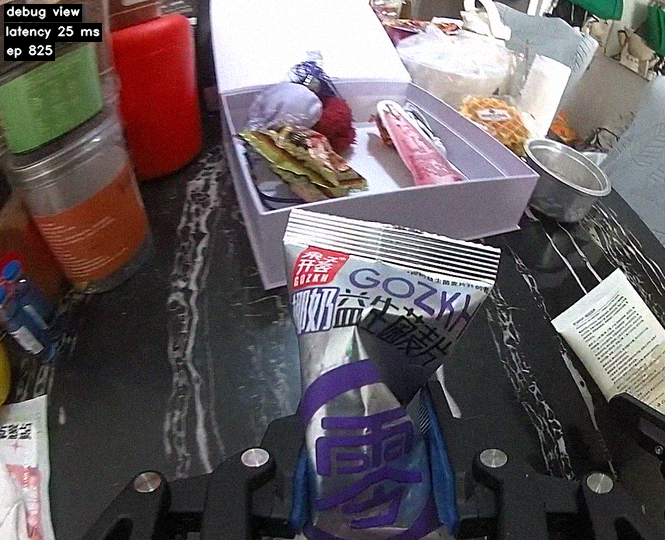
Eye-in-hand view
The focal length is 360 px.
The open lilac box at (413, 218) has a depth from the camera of 23.7cm.
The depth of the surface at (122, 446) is 15.5cm.
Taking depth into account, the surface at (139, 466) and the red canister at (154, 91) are 28.5cm apart.
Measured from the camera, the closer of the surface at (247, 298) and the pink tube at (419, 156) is the surface at (247, 298).
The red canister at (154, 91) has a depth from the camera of 26.2cm.
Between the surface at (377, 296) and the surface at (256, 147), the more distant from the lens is the surface at (256, 147).
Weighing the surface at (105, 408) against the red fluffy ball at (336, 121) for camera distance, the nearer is the surface at (105, 408).
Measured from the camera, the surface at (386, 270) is 10.0cm away.
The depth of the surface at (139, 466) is 14.9cm.
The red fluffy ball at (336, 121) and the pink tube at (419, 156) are 8.2cm apart.
